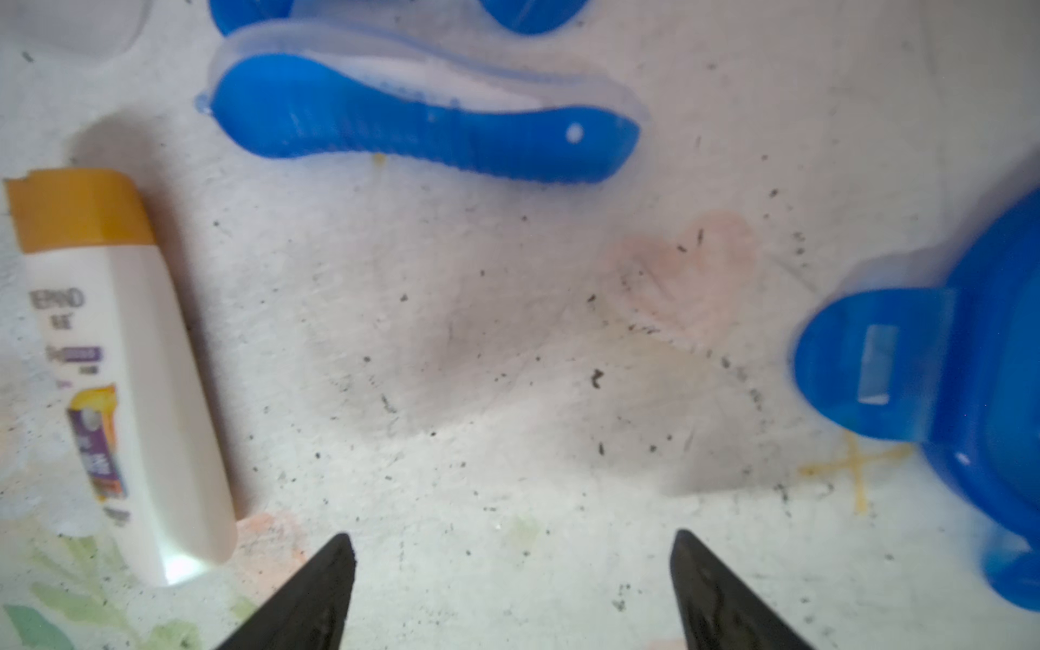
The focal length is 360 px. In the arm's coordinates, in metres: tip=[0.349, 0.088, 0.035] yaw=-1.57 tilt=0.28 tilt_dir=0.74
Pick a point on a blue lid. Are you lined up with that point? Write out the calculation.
Blue lid: at (915, 364)
Spot straight below the gripper: (526, 488)
Gap right in the image ≈ 0.091 m
Gap up in the image ≈ 0.048 m
Image right, in the arm's axes = (cos(yaw), sin(yaw)) = (cos(-1.57), sin(-1.57)) = (0.001, -1.000)
Image up, in the arm's axes = (-sin(yaw), cos(yaw)) = (1.000, 0.001)
Move = gap right * image right + gap up * image up = 0.091 * (0.001, -1.000) + 0.048 * (1.000, 0.001) = (0.048, -0.091) m
Goal = tip + move = (0.349, 0.088) + (0.048, -0.091) = (0.397, -0.003) m
Distance to move = sqrt(0.048^2 + (-0.091)^2) = 0.103 m
Lined up (within 0.02 m)? 0.103 >= 0.02, so no
